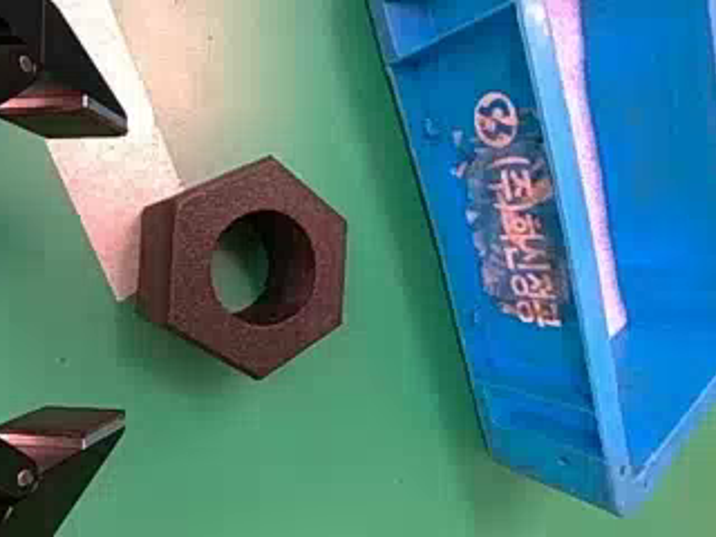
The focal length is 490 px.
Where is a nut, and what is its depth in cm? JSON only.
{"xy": [191, 269], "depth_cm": 19.1}
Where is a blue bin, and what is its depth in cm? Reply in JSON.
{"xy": [448, 224], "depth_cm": 31.7}
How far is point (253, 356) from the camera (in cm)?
20.9
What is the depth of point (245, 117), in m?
0.25
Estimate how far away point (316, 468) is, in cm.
28.6
